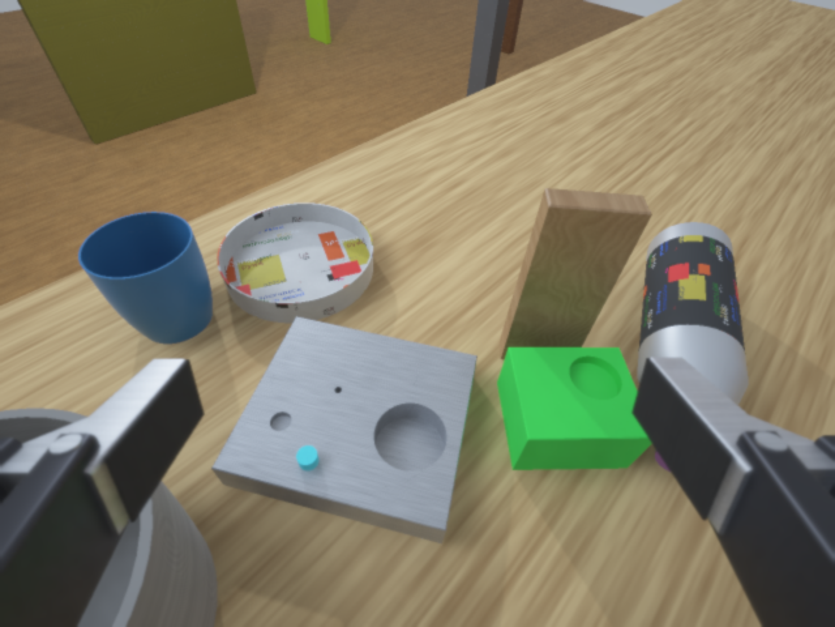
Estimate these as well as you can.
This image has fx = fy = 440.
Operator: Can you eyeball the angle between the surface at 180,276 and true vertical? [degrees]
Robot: 1°
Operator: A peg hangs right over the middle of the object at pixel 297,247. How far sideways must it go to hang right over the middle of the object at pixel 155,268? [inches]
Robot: 3.4 inches
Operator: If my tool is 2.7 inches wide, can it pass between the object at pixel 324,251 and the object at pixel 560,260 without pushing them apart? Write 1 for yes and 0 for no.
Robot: 1
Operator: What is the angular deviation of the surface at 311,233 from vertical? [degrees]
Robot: 90°
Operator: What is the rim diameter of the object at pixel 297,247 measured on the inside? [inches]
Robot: 4.0 inches
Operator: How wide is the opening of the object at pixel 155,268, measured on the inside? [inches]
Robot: 2.1 inches
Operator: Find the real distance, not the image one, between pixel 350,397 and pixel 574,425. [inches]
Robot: 4.4 inches
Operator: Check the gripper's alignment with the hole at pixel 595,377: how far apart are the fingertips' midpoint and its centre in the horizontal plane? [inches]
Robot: 4.6 inches
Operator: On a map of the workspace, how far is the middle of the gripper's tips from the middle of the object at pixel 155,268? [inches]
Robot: 7.7 inches
